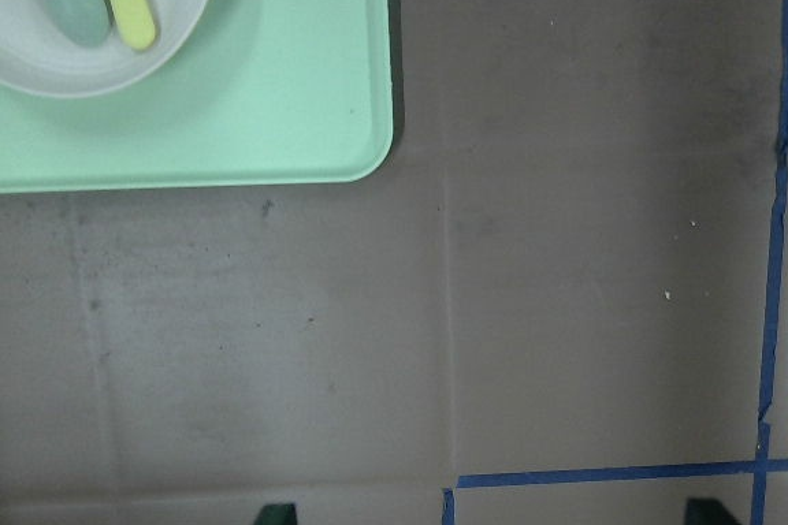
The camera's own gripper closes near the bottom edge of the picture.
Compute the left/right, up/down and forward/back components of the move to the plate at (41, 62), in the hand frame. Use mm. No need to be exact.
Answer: left: 269, up: 177, forward: 260
